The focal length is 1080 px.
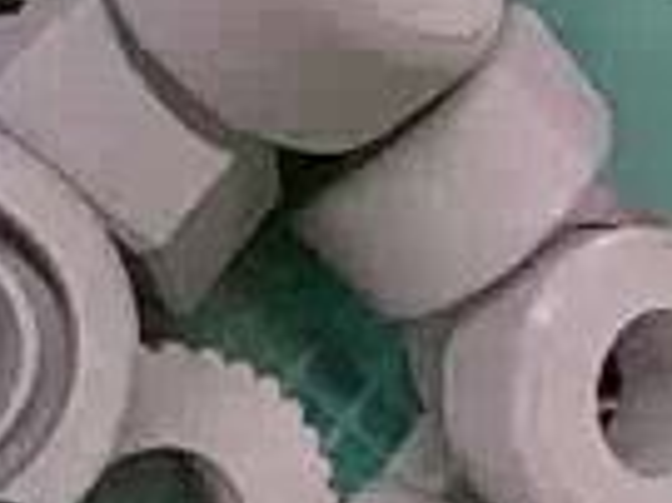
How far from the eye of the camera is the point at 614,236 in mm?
305

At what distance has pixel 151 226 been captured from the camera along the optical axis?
0.261 m

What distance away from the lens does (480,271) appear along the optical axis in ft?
0.979

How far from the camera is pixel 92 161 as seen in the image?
255 millimetres

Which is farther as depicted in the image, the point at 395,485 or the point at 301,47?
the point at 395,485

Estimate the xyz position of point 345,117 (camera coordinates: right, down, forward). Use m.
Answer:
(0.003, -0.032, 0.257)

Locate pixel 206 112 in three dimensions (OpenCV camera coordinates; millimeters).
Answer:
(-30, -33, 265)

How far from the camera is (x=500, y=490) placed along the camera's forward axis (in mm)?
308

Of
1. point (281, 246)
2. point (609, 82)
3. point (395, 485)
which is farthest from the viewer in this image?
point (281, 246)

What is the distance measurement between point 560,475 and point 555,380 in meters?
0.027

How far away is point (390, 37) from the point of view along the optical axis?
23.8 centimetres

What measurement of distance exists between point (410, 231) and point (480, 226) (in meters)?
0.019

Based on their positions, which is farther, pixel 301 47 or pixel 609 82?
pixel 609 82

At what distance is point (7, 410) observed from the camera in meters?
0.235

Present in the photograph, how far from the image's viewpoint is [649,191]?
365 millimetres

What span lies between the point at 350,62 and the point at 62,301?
82 millimetres

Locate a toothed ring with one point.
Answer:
(286, 450)

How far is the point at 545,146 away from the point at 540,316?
0.047 metres
